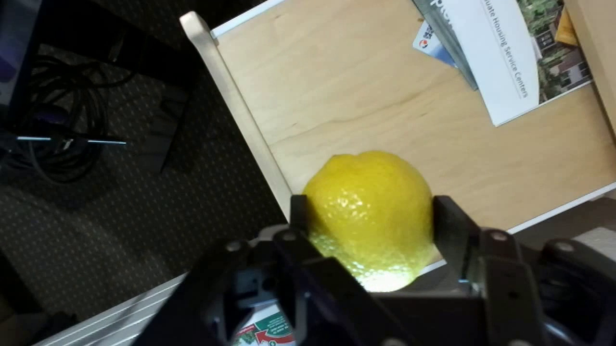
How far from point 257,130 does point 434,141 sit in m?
0.195

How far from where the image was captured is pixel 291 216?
14.2cm

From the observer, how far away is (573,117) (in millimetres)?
377

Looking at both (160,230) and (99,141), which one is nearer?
(99,141)

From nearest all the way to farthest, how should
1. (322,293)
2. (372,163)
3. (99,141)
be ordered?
(322,293) < (372,163) < (99,141)

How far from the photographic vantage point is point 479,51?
1.210 feet

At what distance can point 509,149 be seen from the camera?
0.386 metres

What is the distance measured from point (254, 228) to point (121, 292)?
523 mm

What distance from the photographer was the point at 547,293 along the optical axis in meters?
0.115

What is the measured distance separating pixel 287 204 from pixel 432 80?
0.686 ft

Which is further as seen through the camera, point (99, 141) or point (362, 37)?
point (99, 141)

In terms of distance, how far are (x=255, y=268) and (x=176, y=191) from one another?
1.124 m

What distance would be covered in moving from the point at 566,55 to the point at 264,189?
0.905 m

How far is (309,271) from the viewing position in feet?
0.315

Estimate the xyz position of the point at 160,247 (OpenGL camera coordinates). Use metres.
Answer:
(-0.497, -0.247, -1.193)

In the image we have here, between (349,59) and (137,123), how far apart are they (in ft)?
3.111

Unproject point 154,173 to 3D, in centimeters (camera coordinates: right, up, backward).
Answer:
(-49.8, 0.5, -114.2)

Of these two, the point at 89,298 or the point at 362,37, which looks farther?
the point at 89,298

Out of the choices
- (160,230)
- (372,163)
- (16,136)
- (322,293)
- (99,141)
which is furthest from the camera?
(160,230)

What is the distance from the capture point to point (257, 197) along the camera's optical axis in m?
1.159

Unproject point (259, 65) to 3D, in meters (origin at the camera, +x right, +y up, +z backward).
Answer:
(-0.053, 0.118, -0.379)

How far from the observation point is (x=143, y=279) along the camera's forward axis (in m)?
1.212

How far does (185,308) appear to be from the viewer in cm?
8.8
